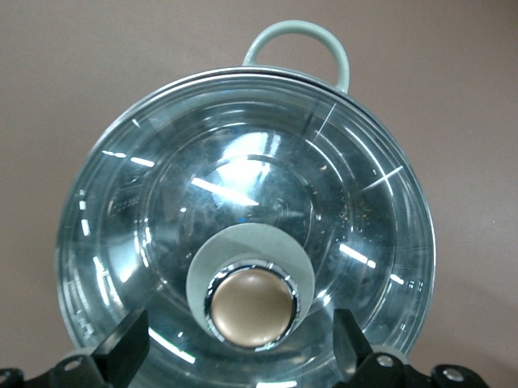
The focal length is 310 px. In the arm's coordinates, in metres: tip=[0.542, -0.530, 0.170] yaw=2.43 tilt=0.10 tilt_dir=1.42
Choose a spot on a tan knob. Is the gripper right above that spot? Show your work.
Tan knob: pixel (252, 307)
Where the gripper would land: (241, 315)
Error right in the picture ≈ 0.005 m
Error up in the picture ≈ 0.015 m
Picture right, in the arm's axes = (cos(yaw), sin(yaw)) = (cos(2.43), sin(2.43)) = (-0.757, 0.653)
Picture up, in the arm's axes = (-sin(yaw), cos(yaw)) = (-0.653, -0.757)
Move = error right × picture right + error up × picture up = 0.005 × (-0.757, 0.653) + 0.015 × (-0.653, -0.757) = (-0.014, -0.008) m
Target = tip + move = (0.542, -0.530) + (-0.014, -0.008) = (0.528, -0.538) m
Distance to move = √((-0.014)² + (-0.008)²) = 0.016 m
Lined up (within 0.02 m)? 0.016 < 0.02, so yes
